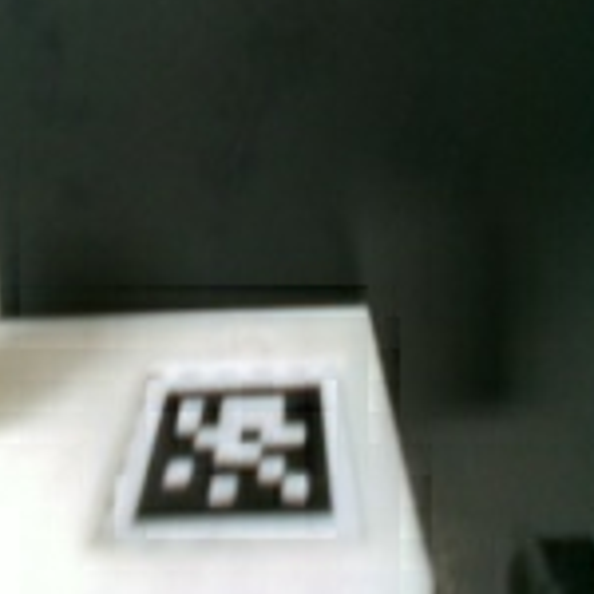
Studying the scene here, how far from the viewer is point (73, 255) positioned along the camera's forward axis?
0.313 ft

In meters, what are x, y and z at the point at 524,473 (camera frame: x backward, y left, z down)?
(-0.104, -0.037, 0.016)

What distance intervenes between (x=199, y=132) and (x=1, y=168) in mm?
30

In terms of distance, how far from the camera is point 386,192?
0.094 metres

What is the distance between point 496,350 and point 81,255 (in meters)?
0.065

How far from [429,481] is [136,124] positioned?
56 mm

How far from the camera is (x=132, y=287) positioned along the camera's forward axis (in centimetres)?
9.7

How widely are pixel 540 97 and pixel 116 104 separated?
0.204 ft

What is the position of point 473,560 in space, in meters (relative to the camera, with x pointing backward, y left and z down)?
(-0.107, -0.029, 0.025)

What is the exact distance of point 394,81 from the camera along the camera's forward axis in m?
0.091

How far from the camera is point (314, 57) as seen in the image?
9.0 centimetres

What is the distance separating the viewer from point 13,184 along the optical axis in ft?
0.306

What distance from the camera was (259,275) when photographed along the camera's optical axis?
0.097m

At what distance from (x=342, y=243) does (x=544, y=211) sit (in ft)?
0.100

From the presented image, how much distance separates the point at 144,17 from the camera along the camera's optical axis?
3.50 inches

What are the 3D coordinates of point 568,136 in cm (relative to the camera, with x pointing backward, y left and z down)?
(-9.3, -4.0, -1.3)

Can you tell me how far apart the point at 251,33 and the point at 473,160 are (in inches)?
1.36

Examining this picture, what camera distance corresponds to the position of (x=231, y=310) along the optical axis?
97 mm
